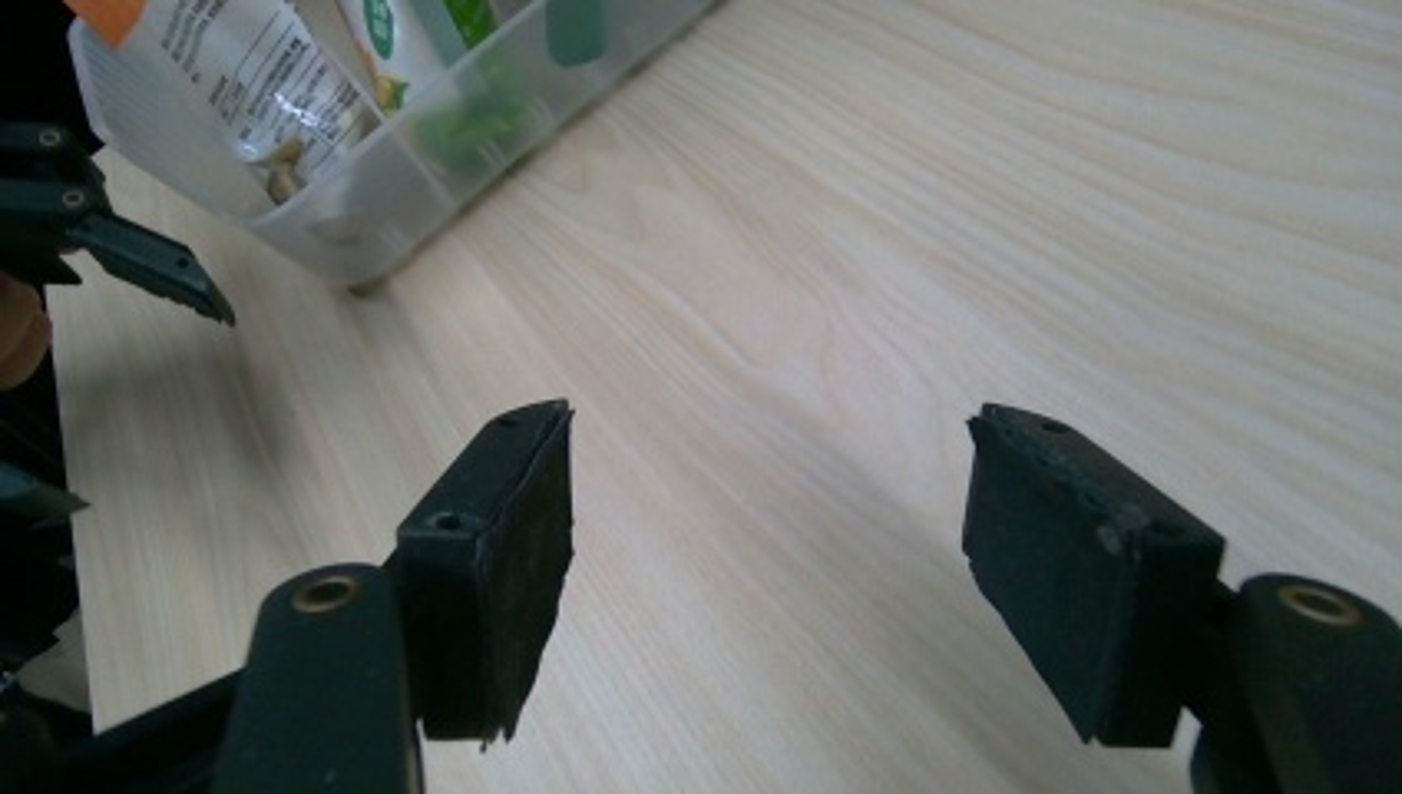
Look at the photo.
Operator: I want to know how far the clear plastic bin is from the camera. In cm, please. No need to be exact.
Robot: The depth is 26 centimeters.
